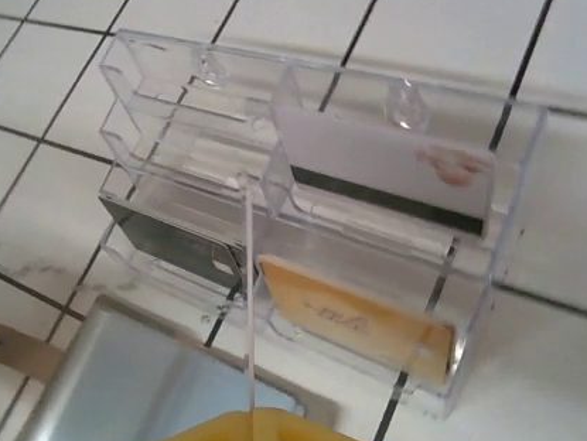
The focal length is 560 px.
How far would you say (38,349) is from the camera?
0.320m

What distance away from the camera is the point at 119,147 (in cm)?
37.2

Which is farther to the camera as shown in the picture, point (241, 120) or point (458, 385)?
point (241, 120)

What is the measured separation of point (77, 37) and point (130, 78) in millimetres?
80

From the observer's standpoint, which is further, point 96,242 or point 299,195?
point 96,242

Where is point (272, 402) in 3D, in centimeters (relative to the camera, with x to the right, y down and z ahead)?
(-1.1, 8.9, 27.2)

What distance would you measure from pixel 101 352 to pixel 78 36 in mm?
268

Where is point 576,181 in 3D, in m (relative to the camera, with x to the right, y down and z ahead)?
(0.135, -0.019, 0.281)

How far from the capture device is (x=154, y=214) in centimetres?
27.2

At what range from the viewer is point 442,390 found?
0.255 m

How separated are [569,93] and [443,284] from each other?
0.121 metres

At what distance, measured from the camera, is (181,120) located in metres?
0.367

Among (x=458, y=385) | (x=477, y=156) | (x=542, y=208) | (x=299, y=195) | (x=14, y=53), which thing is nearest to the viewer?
(x=477, y=156)

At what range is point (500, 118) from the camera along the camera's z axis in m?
0.306

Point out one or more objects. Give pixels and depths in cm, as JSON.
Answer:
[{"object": "credit card", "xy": [352, 317], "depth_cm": 24.5}]

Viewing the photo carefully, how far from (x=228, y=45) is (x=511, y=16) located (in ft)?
0.577

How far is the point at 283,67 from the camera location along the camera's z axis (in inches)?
14.24

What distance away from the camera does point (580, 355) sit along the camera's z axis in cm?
24.9
